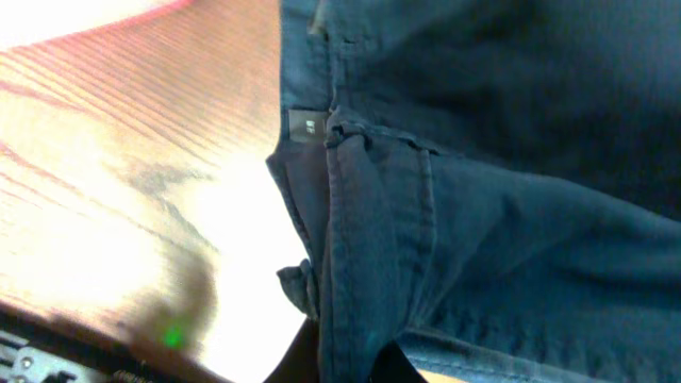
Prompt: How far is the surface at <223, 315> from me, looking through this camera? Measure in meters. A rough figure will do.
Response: 0.32 meters

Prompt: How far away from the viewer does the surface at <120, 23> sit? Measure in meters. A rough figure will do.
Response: 0.27 meters

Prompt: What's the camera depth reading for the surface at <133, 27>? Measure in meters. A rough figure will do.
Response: 0.27 meters

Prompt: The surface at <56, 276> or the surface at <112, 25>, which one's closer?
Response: the surface at <112, 25>

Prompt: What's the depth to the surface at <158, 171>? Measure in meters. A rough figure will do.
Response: 0.29 meters

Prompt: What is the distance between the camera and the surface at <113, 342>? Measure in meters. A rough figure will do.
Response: 0.32 meters

